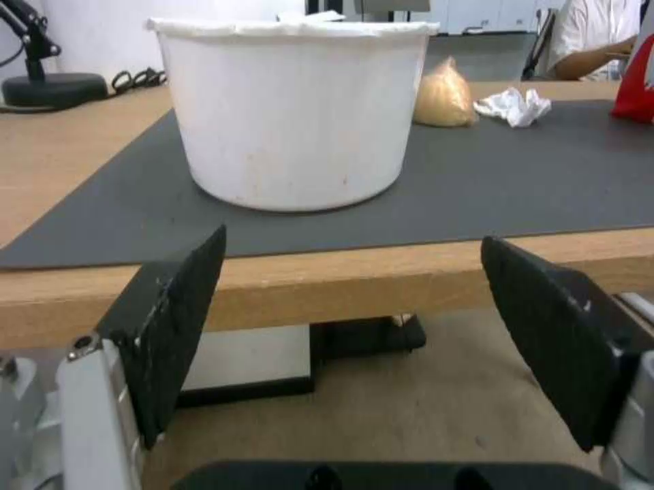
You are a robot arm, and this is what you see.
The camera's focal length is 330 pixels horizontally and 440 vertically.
Of the surface at [490, 33] and the surface at [304, 434], the one nearer the lens is the surface at [304, 434].
The camera is separated from the surface at [627, 279] by 20.6 centimeters.
Between the surface at [370, 169] and the surface at [92, 157], the one more in the foreground is the surface at [370, 169].
The surface at [571, 231] sits 22.1 centimeters from the camera.
The camera sees the surface at [40, 271] at a depth of 18.2 centimeters.
Straight-line distance, the surface at [370, 169] to the surface at [304, 434]: 91.1 centimeters.
The distance separating the surface at [92, 157] and the surface at [627, 279] is roughly 44.8 centimeters.
